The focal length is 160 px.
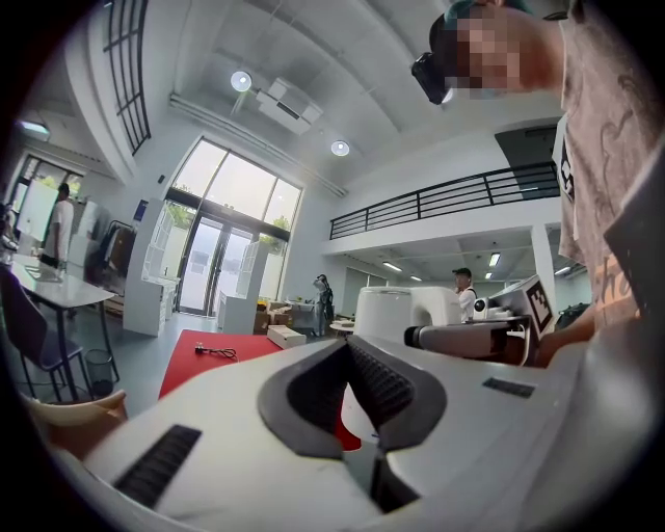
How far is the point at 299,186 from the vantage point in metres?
4.315

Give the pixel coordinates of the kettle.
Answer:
[390, 313]

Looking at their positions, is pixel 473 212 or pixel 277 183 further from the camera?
pixel 277 183

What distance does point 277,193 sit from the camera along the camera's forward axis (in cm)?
398.2

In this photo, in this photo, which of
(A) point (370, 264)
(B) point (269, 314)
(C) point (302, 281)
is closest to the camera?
(B) point (269, 314)

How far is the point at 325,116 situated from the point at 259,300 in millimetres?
4777

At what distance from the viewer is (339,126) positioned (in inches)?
132.00

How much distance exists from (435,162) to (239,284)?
5.080 m

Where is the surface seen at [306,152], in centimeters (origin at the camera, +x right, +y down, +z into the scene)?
(-97.9, -321.8, 398.1)

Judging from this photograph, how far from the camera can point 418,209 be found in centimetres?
290.6

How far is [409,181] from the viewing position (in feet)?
10.863

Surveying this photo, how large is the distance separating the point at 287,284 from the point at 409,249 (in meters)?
3.144

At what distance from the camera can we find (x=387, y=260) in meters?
4.643

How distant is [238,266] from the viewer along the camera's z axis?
3.253 metres

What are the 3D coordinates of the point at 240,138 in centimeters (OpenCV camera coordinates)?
(-237.4, -296.8, 280.3)

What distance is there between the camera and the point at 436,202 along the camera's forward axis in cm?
274.4

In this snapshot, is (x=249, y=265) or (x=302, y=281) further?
(x=302, y=281)

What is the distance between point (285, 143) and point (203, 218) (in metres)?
2.827
